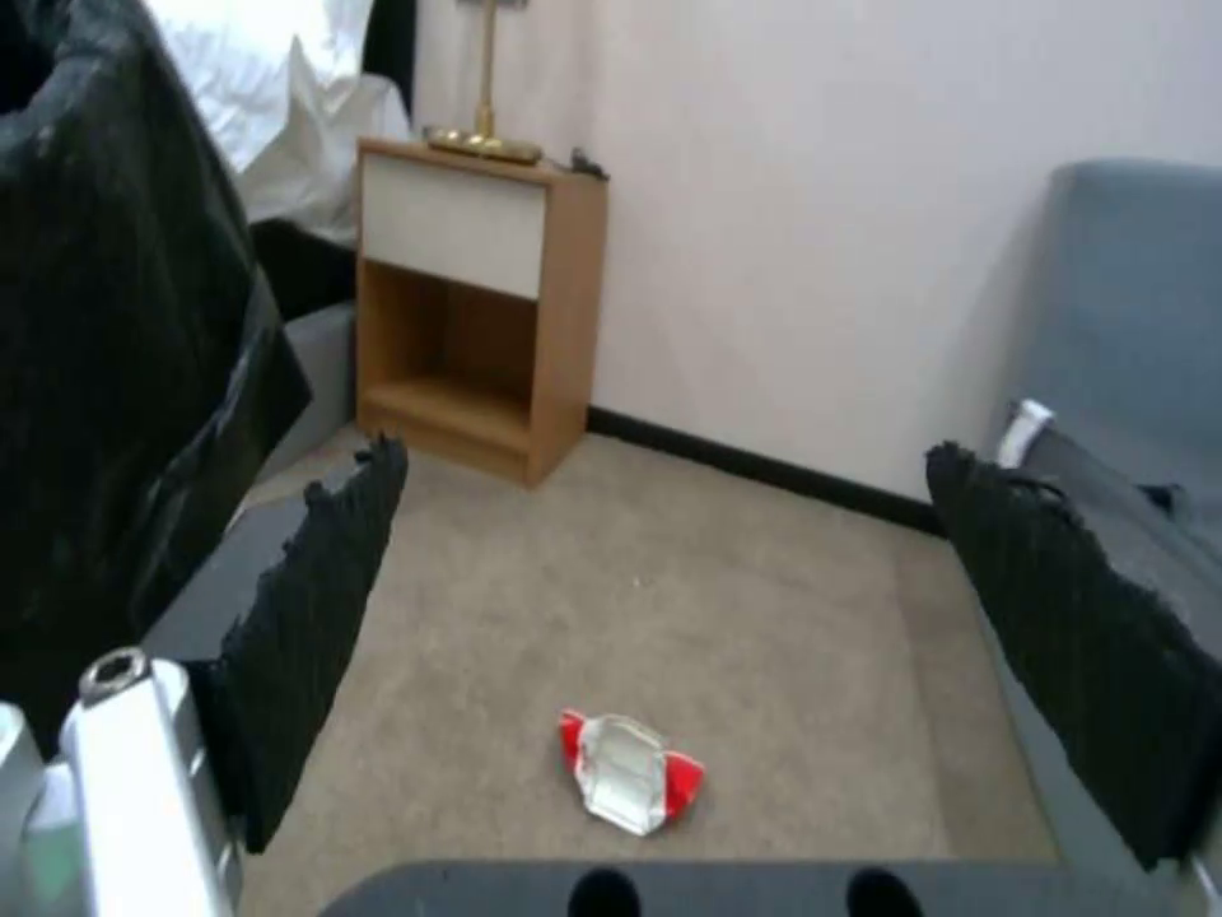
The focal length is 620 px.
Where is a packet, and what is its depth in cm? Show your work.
Position in the image: (628, 771)
Edge pixels: (560, 741), (689, 806)
Apparent span = sqrt((689 - 560)^2 + (806 - 741)^2) = 144 px
Actual span ≈ 14.2 cm
Depth = focal length * actual span / apparent span = 620 * 14.2 / 144 = 61.1 cm
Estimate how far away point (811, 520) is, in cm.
125.7
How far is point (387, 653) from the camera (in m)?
0.77
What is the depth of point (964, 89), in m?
1.12
